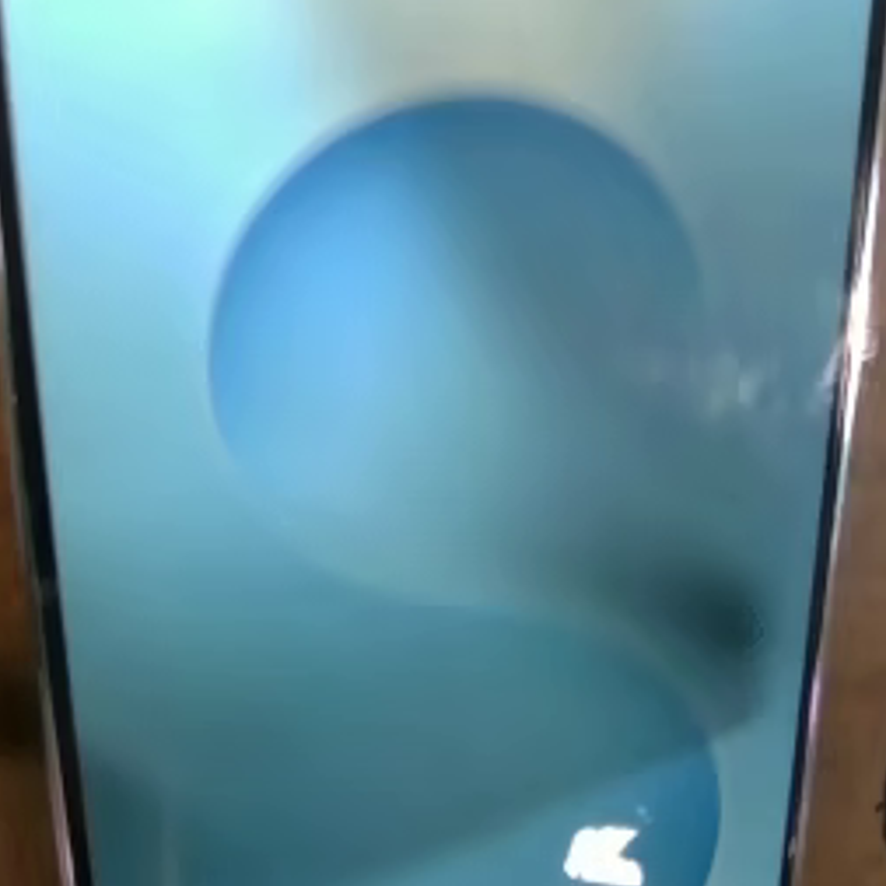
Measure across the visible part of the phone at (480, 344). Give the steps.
True size ~ 7.4 cm
Edges: (5, 344), (863, 344)
Apparent size = 863 - 5 = 858 px
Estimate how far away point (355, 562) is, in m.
0.096
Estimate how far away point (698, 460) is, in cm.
10.0
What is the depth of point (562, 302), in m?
0.093
